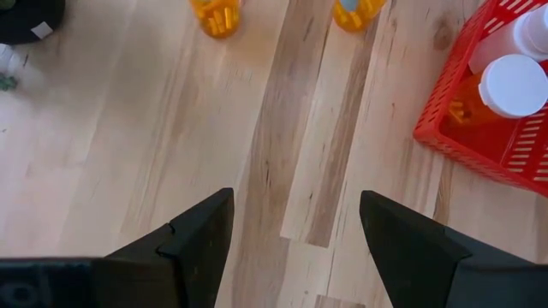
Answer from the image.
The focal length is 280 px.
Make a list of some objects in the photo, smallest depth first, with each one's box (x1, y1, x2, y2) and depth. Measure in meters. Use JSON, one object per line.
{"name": "orange pill bottle", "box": [449, 55, 548, 126], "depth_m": 0.192}
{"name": "white plastic bottle", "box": [469, 4, 548, 74], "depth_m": 0.209}
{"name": "red plastic basket", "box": [414, 0, 548, 196], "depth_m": 0.249}

